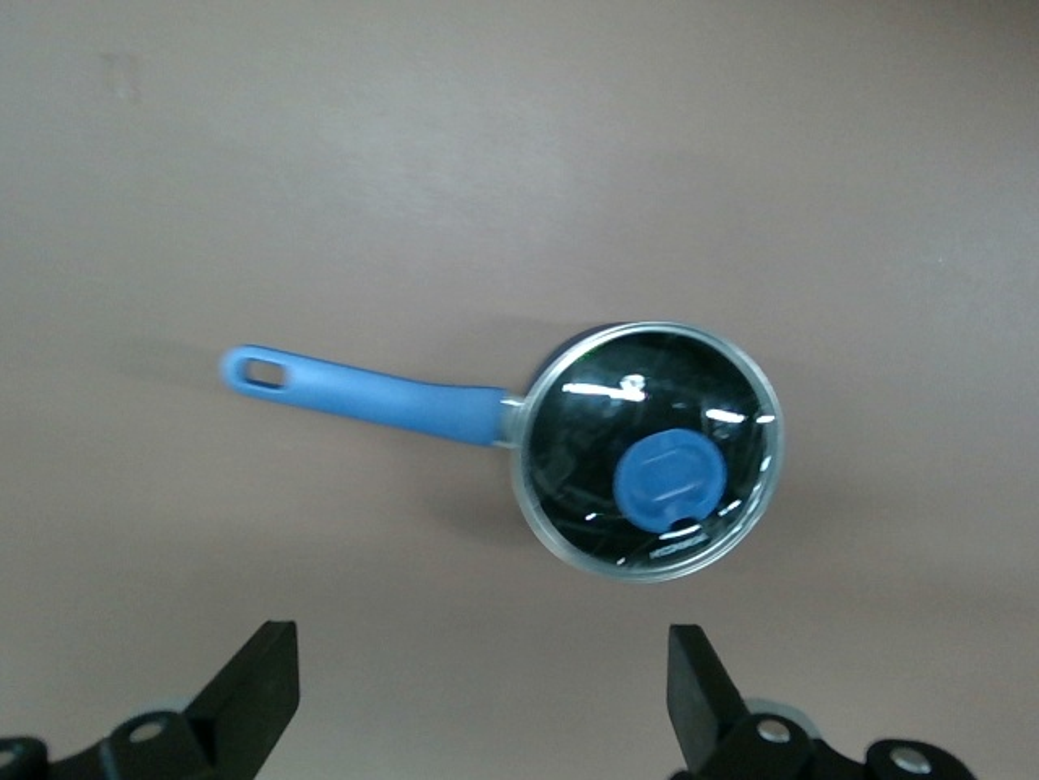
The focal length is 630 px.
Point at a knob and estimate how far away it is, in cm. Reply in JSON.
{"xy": [668, 483], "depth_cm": 35.7}
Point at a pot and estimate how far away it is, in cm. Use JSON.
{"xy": [562, 522], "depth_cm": 40.9}
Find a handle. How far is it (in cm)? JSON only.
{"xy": [367, 395], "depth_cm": 37.6}
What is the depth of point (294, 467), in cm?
46.9
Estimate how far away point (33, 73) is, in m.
0.398
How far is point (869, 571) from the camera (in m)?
0.517
